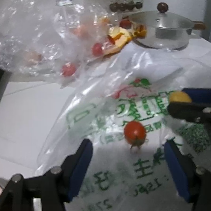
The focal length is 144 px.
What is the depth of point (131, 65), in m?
0.15
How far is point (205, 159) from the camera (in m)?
0.15
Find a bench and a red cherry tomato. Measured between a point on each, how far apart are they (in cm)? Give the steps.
Bench: at (18, 105), depth ≈ 22.1 cm
Red cherry tomato: at (134, 132), depth ≈ 15.6 cm
Gap across the image ≈ 22.3 cm
Depth gap = 22.1 − 15.6 = 6.5 cm
Total distance = √(gap across the image² + depth gap²) = √(22.3² + 6.5²) = 23.2 cm
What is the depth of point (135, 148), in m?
0.17
